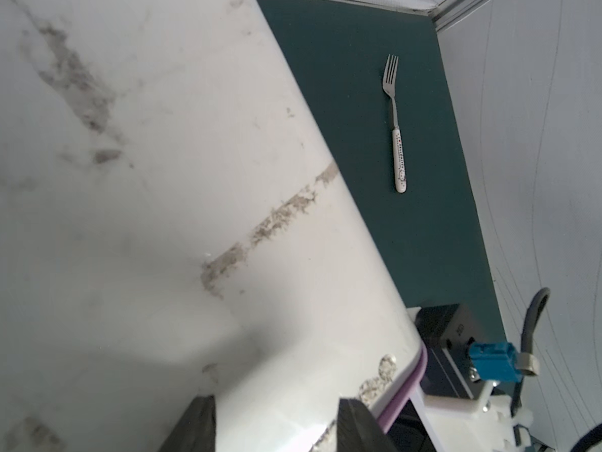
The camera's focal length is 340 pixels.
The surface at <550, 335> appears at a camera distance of 55cm.
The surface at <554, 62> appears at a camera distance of 48cm.
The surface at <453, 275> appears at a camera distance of 51cm.
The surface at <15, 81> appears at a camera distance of 8cm.
